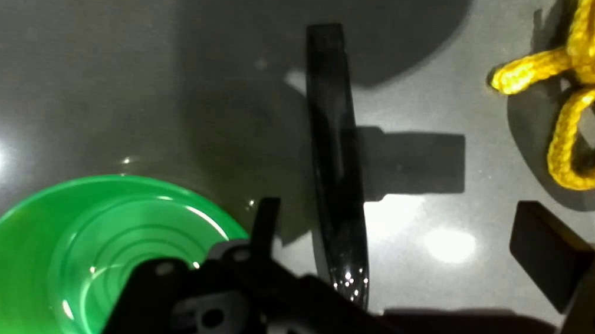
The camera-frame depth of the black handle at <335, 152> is 7.8 inches.
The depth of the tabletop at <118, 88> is 7.9 inches.
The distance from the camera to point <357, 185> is 7.8 inches.
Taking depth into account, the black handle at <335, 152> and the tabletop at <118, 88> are 4.0 inches apart.
